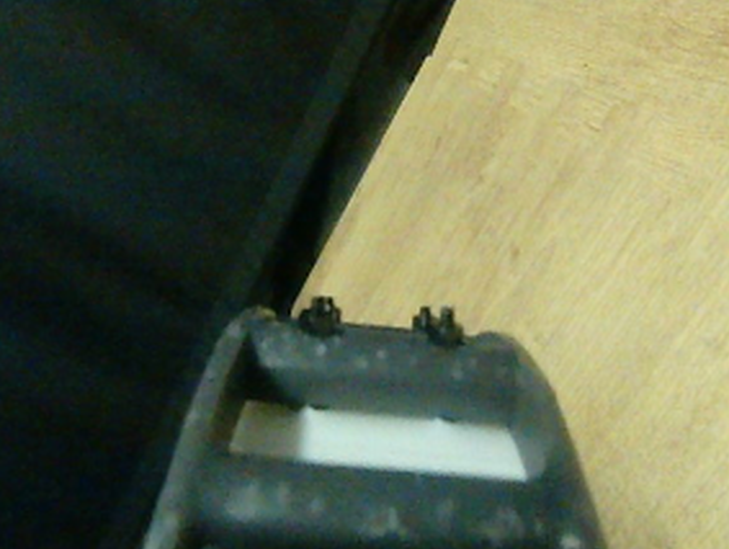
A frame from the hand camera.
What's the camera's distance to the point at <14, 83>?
43.9 cm
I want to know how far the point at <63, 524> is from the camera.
51.8 cm
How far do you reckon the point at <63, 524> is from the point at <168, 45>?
30.7 cm
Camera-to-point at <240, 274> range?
51.1 cm
